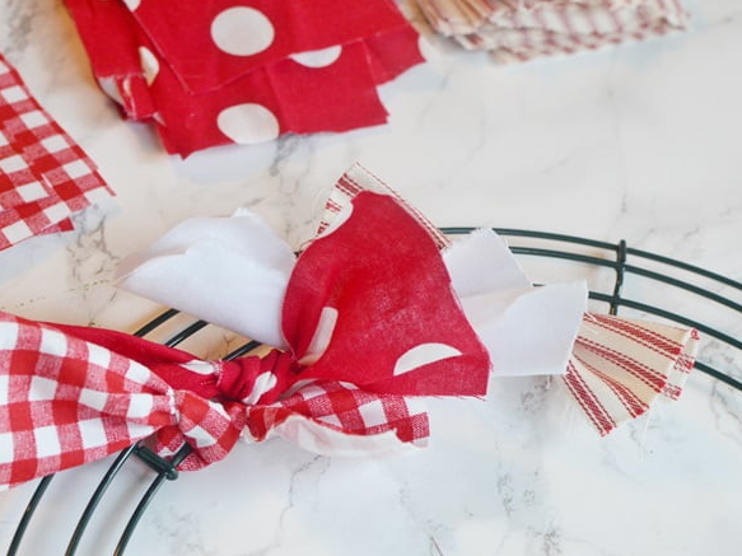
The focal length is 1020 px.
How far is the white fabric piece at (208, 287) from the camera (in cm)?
49.2
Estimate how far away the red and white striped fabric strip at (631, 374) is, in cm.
51.6
